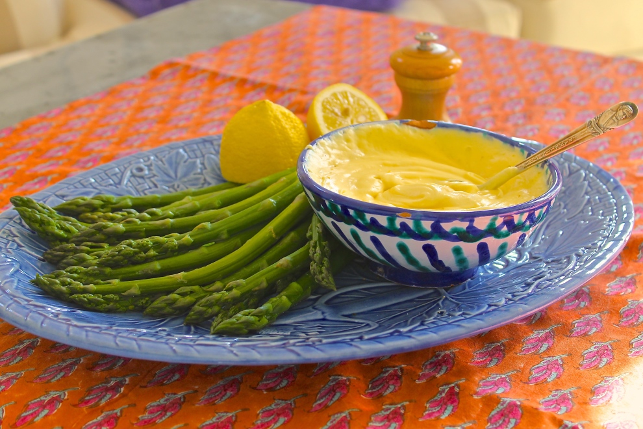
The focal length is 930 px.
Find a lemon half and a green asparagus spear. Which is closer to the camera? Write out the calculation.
Lemon half: at (260, 142), depth ≈ 61.4 cm
Green asparagus spear: at (195, 274), depth ≈ 50.2 cm
Comparison: 50.2 < 61.4
Closer to the camera: green asparagus spear
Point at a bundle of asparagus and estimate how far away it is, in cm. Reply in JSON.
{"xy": [188, 252], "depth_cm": 52.1}
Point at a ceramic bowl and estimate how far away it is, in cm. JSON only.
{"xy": [429, 229], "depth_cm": 47.1}
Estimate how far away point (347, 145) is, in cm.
56.5
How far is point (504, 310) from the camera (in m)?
0.47
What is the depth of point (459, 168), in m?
0.56
